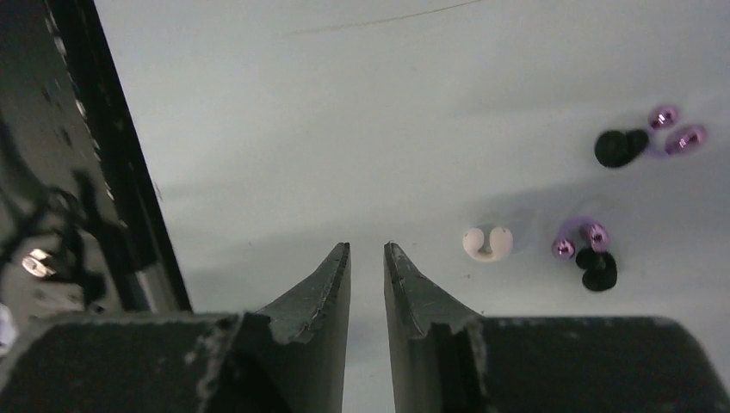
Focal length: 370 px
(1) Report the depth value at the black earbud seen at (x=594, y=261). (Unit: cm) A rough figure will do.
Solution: 21 centimetres or so.
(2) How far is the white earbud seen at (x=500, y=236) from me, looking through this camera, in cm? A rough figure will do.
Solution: That's 21 centimetres.
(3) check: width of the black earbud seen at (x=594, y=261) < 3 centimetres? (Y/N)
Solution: Y
